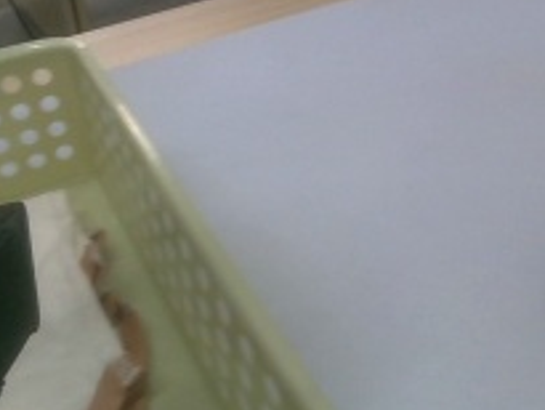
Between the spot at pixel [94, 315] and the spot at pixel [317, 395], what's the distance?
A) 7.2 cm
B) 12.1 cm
B)
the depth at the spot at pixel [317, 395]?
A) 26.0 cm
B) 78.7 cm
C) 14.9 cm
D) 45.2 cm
C)
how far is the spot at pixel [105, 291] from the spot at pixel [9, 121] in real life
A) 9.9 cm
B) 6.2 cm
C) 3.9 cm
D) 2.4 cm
A)
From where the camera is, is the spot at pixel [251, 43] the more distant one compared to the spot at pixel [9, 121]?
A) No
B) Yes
B)
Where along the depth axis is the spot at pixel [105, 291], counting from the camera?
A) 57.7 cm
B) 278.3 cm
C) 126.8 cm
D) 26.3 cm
D)
